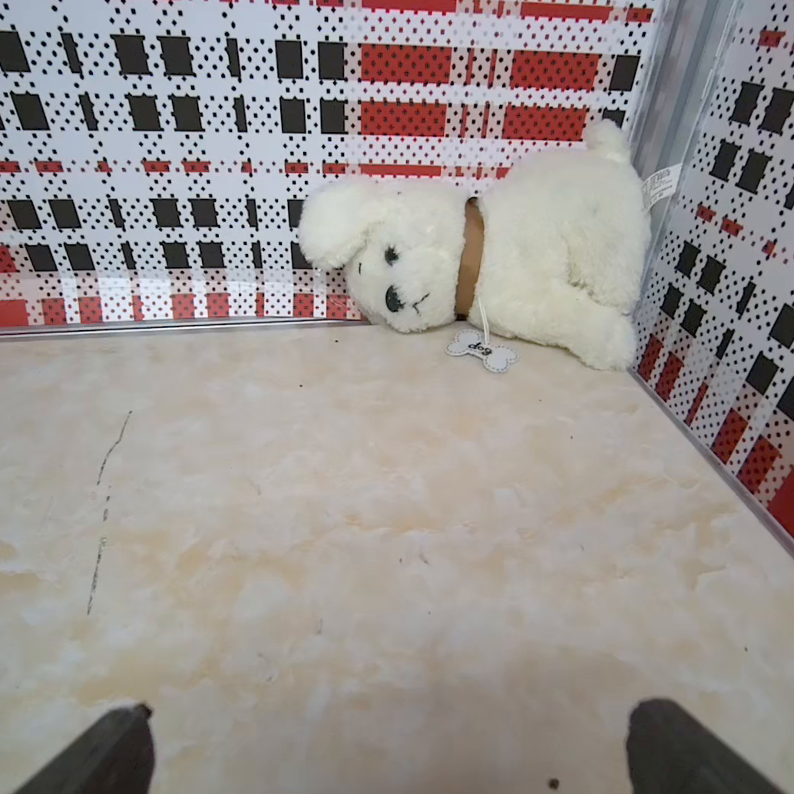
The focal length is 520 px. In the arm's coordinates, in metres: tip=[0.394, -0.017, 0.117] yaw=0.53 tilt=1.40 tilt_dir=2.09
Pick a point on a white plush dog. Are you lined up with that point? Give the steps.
White plush dog: pixel (504, 253)
Going straight down, the gripper lands: below the picture
Error right in the picture ~ 0.090 m
Error up in the picture ~ 0.349 m
Picture right, in the arm's axes = (cos(yaw), sin(yaw)) = (cos(0.53), sin(0.53)) = (0.863, 0.506)
Picture up, in the arm's axes = (-sin(yaw), cos(yaw)) = (-0.506, 0.863)
Move = error right * picture right + error up * picture up = 0.090 * (0.863, 0.506) + 0.349 * (-0.506, 0.863) = (-0.099, 0.347) m
Goal = tip + move = (0.394, -0.017) + (-0.099, 0.347) = (0.295, 0.330) m
Length of the move = sqrt((-0.099)**2 + 0.347**2) = 0.361 m
Lined up (within 0.02 m)? 0.361 >= 0.02, so no
